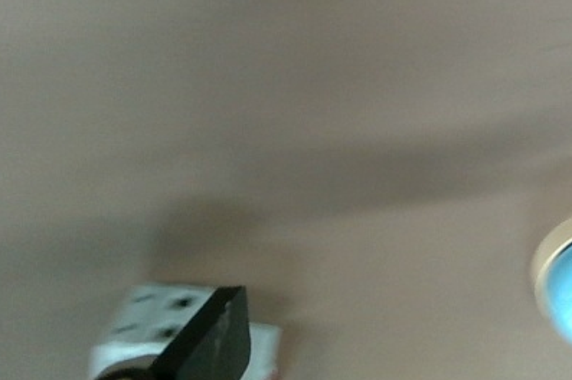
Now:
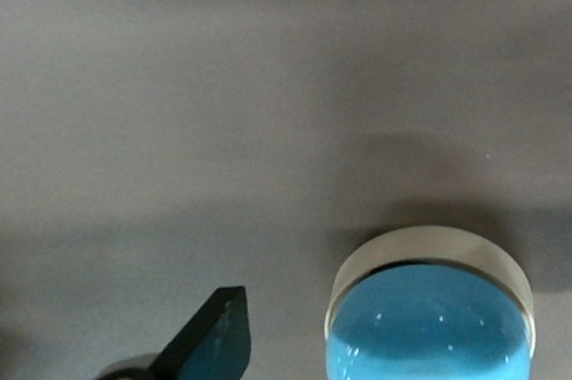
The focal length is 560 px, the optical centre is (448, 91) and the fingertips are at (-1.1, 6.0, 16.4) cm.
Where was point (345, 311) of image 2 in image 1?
[558, 267]
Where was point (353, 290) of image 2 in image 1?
[563, 254]
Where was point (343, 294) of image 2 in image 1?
[551, 259]
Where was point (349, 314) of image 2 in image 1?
[562, 268]
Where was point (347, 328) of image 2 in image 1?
[563, 276]
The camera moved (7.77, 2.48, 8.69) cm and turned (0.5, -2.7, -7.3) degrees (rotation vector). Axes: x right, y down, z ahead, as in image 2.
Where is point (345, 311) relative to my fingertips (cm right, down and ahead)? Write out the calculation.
In image 1: (558, 267)
Lens distortion: small
With the camera's turn undone = (558, 267) rotated by (-0.5, 2.7, 7.3) degrees = (562, 288)
Shift in x = 562 - 345 = 217 px
Pixels from centre = 562 - 448 = 114 px
Depth = (focal length * move right - pixels from centre * move ahead) / shift = (560 * 7.77 - 114 * 8.69) / 217 = (4351.2 - 990.66) / 217 = 3360.54 / 217 = 15.5 cm
Right of the camera = (x - centre x) * depth / focal length = (345 - 448) * 15.5 / 560 = -2.9 cm
Down from the camera = (y - centre y) * depth / focal length = (311 - 91) * 15.5 / 560 = 6.1 cm
Offset = (right, down, depth) - fingertips = (-2.9, 6.1, 15.5) - (-1.1, 6.0, 16.4) = (-1.8, 0.1, -0.9) cm
Would closing now pinch that exact spot? yes
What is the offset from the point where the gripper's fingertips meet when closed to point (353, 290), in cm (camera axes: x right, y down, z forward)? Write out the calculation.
In image 1: (563, 254)
Lens distortion: small
With the camera's turn undone = (563, 254) rotated by (-0.5, 2.7, 7.3) degrees = (569, 276)
Shift in x = 569 - 353 = 216 px
Pixels from centre = 569 - 448 = 121 px
Depth = (focal length * move right - pixels from centre * move ahead) / shift = (560 * 7.77 - 121 * 8.69) / 216 = (4351.2 - 1051.49) / 216 = 3299.71 / 216 = 15.3 cm
Right of the camera = (x - centre x) * depth / focal length = (353 - 448) * 15.3 / 560 = -2.6 cm
Down from the camera = (y - centre y) * depth / focal length = (290 - 91) * 15.3 / 560 = 5.4 cm
Offset = (right, down, depth) - fingertips = (-2.6, 5.4, 15.3) - (-1.1, 6.0, 16.4) = (-1.5, -0.6, -1.1) cm
Would closing now pinch that exact spot? yes
